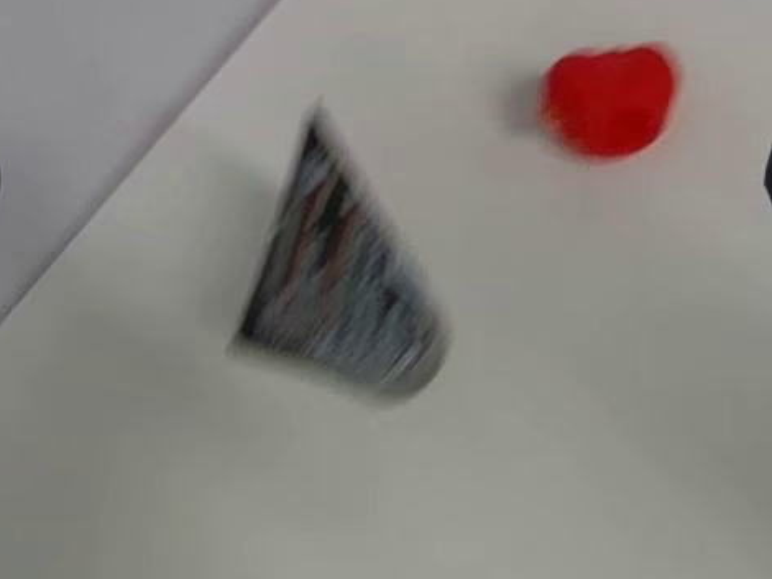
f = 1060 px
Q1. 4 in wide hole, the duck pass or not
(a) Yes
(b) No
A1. (a) Yes

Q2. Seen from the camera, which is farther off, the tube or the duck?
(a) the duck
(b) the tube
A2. (a) the duck

